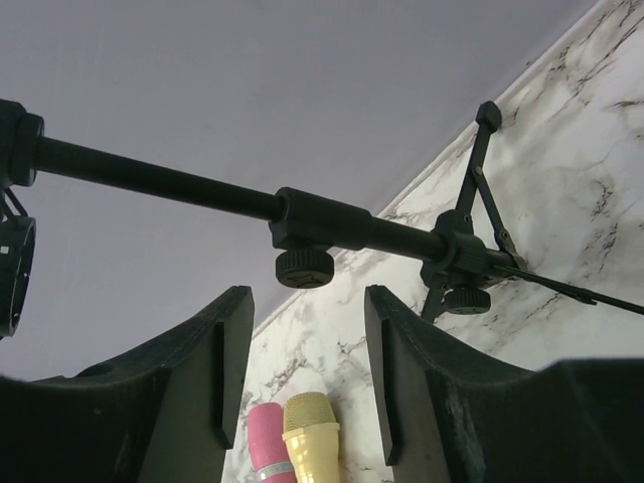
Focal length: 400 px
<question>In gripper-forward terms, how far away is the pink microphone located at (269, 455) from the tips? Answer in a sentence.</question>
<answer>Along where the gripper points, the separation between its tips and the pink microphone located at (269, 455) is 0.7 cm.</answer>
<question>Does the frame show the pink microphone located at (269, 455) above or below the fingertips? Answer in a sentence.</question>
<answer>The pink microphone located at (269, 455) appears below the fingertips in the frame.</answer>
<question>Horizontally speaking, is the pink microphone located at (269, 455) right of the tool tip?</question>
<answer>No.</answer>
